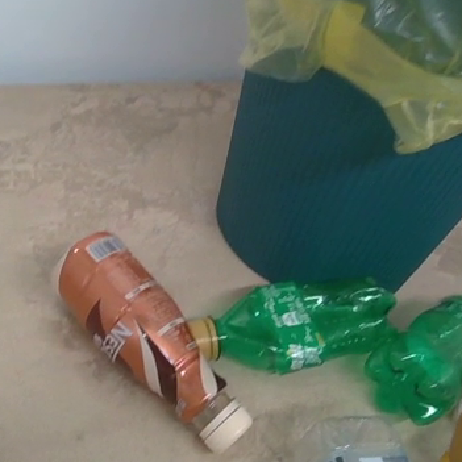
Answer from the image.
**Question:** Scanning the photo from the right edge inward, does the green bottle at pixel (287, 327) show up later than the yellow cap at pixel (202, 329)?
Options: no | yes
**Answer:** no

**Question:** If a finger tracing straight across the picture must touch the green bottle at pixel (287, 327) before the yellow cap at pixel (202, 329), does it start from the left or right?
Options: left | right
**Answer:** right

